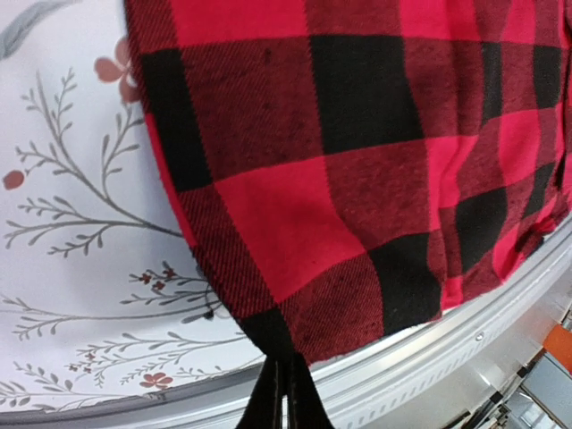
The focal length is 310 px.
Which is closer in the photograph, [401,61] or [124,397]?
[401,61]

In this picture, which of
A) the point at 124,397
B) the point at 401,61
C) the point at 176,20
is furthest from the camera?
the point at 124,397

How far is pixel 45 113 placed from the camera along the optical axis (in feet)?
0.214

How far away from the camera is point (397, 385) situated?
204 millimetres

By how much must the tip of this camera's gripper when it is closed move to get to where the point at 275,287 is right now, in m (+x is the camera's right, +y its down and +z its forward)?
(-0.003, -0.026, 0.006)

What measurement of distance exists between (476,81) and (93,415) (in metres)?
0.247

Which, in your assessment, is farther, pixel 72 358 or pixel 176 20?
pixel 72 358

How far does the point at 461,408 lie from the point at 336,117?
0.564 m

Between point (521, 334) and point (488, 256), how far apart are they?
1.135ft

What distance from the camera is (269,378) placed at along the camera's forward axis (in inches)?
2.96

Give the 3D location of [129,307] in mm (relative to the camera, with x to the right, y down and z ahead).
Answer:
(-57, 35, 99)

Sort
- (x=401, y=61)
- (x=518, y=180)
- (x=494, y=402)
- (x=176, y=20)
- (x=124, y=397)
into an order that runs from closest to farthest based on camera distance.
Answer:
(x=176, y=20) < (x=401, y=61) < (x=124, y=397) < (x=518, y=180) < (x=494, y=402)

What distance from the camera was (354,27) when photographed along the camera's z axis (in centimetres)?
8.5

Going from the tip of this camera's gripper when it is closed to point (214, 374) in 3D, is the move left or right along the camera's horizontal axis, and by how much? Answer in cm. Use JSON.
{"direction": "left", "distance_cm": 3.3}

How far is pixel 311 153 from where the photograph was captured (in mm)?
96

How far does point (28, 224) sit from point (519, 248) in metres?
0.271

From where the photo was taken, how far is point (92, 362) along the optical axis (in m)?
0.102

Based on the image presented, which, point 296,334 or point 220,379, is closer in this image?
point 296,334

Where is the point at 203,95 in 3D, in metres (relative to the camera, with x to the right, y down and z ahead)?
(-0.022, -0.032, 0.079)

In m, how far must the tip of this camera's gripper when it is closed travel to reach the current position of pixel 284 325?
0.014

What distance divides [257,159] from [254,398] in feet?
0.219

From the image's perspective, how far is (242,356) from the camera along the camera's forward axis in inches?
5.06

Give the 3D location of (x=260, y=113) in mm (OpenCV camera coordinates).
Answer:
(-7, -28, 86)

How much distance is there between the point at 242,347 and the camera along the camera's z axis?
0.126 metres

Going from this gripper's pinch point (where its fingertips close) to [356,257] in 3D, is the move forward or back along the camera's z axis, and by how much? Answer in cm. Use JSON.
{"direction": "forward", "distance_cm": 1.8}

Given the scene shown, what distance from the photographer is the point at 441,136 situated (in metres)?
0.108

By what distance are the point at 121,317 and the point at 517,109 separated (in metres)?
0.217
